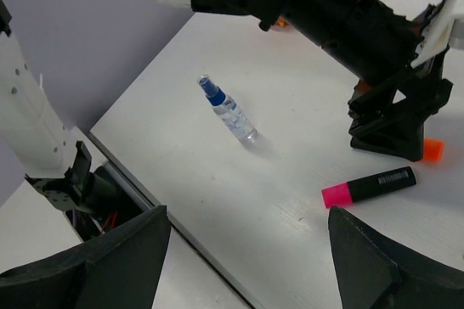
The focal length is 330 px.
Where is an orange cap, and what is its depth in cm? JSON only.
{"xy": [433, 148], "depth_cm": 37.0}
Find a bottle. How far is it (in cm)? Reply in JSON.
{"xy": [225, 108], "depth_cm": 45.1}
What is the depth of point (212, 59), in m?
0.662
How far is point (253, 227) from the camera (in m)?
0.438
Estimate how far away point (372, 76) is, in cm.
29.1
